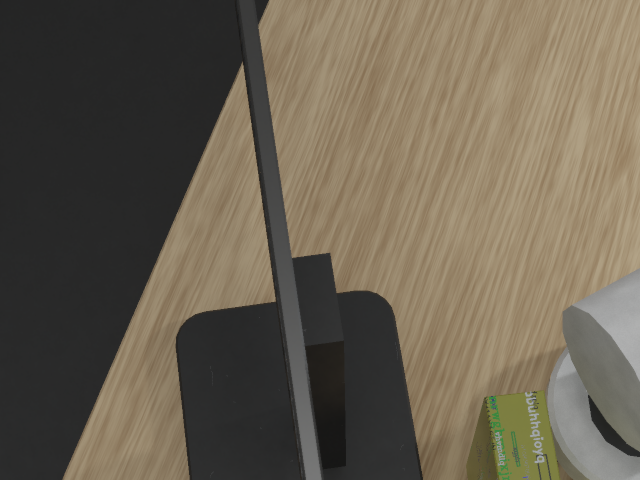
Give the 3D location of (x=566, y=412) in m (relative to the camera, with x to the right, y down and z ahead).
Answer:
(0.179, 0.126, 1.061)

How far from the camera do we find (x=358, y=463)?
107.5cm

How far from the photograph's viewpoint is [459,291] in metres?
1.139

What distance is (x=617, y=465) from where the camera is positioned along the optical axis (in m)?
1.045

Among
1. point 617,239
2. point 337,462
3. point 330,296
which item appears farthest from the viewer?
point 617,239

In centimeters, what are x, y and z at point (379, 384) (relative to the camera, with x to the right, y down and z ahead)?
(4.5, 10.9, 109.9)

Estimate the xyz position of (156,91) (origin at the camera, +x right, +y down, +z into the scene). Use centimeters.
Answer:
(-22.0, -20.0, 196.4)

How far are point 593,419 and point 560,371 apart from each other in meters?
0.044

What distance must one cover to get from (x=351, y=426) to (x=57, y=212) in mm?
903

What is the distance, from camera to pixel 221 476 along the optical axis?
1.073 metres

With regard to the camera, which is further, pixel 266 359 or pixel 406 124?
pixel 406 124

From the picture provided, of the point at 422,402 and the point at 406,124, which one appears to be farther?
the point at 406,124

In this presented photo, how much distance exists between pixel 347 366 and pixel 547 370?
6.01 inches

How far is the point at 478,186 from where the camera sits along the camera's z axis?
117.6 cm

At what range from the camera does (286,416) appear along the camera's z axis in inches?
42.94

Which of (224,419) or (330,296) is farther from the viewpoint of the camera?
(224,419)

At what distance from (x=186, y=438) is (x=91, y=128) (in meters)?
0.930

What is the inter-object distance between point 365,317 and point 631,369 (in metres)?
0.289

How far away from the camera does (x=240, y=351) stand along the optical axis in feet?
3.649

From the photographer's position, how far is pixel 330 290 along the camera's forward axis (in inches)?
33.08

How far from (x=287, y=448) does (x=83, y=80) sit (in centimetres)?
101.1

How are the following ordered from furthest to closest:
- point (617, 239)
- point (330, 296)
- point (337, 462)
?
point (617, 239) > point (337, 462) > point (330, 296)

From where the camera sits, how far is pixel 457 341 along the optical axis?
1.122 m
